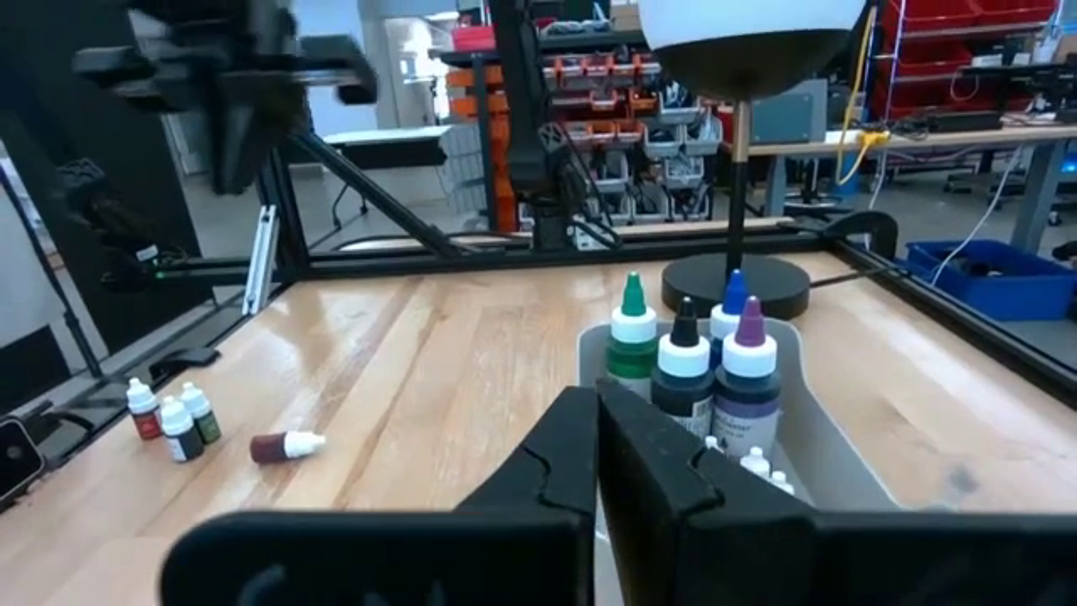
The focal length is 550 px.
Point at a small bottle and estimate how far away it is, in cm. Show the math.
Pixel: (192, 398)
Opposite edges: (185, 383), (215, 439)
Size in pixels = √((215 - 185)² + (439 - 383)²) = 64 px
Physical size ≈ 4.8 cm
Distance from the camera = focal length · physical size / size in pixels = 550 · 4.8 / 64 = 41.2 cm
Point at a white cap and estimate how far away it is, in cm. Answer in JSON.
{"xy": [140, 396], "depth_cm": 41.1}
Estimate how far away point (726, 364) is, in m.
0.293
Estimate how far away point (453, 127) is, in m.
2.501
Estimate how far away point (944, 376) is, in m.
0.419
